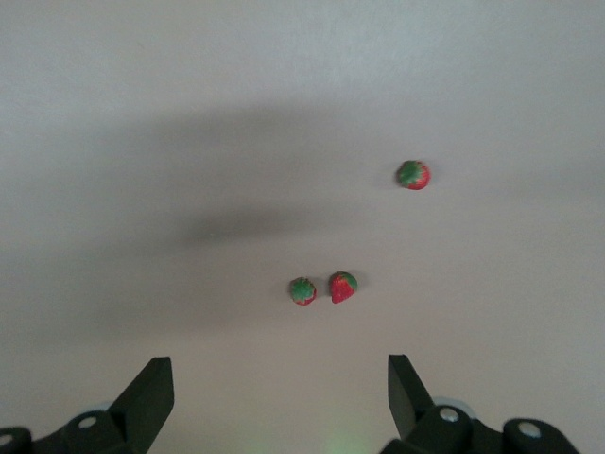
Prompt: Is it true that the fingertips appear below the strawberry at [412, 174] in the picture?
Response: yes

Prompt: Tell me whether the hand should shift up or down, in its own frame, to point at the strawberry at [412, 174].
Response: up

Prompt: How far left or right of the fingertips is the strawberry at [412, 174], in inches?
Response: 5.2 in to the right

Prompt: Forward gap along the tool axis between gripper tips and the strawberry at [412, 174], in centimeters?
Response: around 24.7 cm

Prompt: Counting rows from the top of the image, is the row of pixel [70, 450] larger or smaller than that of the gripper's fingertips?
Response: larger

